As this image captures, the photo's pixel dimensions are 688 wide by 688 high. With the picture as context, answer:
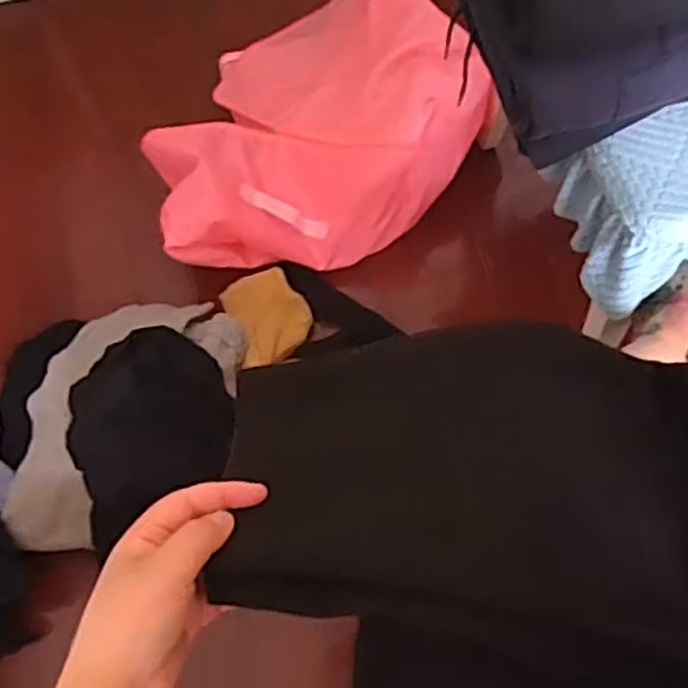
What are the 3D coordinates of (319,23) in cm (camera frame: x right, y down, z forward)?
(-4.1, -55.8, 135.7)

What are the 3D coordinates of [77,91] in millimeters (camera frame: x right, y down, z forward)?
(-543, -517, 1614)

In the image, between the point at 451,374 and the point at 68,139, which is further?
the point at 68,139

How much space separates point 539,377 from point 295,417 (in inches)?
6.12

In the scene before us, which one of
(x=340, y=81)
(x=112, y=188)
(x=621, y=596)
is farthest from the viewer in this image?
(x=112, y=188)

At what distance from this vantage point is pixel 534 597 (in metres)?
0.447

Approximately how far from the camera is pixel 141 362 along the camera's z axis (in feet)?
3.114

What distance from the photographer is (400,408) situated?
0.469 meters

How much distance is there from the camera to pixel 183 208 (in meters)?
1.122

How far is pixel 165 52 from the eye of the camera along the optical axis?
1679mm

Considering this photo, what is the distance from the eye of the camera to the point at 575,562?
18.13 inches

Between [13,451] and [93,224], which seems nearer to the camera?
[13,451]

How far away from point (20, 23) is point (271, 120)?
1.998ft

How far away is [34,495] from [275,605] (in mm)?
694

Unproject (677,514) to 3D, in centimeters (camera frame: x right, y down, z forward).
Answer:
(20.3, 10.4, 46.9)

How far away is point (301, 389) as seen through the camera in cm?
47.3

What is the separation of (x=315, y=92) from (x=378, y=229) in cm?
26.2

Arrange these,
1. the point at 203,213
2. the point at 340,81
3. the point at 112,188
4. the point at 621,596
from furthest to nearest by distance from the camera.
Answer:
the point at 112,188
the point at 340,81
the point at 203,213
the point at 621,596

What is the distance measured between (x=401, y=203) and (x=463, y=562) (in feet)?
2.664

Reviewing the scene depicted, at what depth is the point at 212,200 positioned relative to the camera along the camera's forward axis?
1126 mm

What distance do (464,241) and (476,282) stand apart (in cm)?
8.1

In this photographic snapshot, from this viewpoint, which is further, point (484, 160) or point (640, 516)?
point (484, 160)

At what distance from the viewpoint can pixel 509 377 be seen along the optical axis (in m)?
0.486
